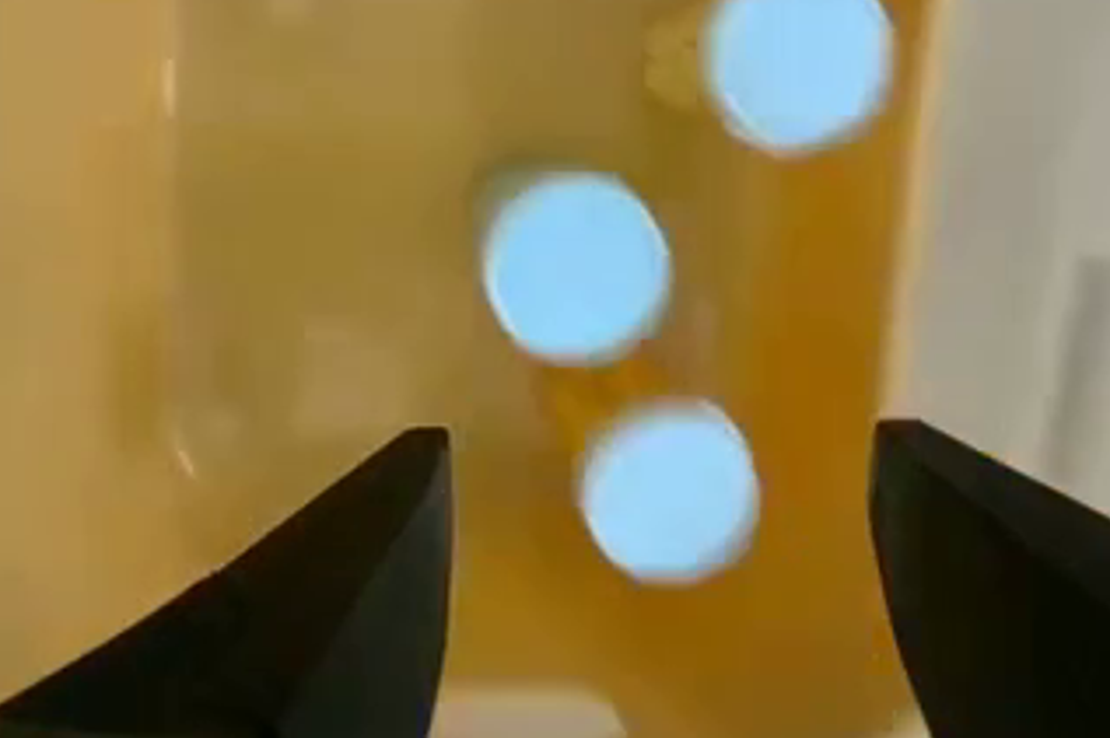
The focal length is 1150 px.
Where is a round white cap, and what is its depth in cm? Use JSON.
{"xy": [572, 243], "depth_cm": 16.1}
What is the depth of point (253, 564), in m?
0.08
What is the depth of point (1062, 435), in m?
0.25
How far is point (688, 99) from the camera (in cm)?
22.2
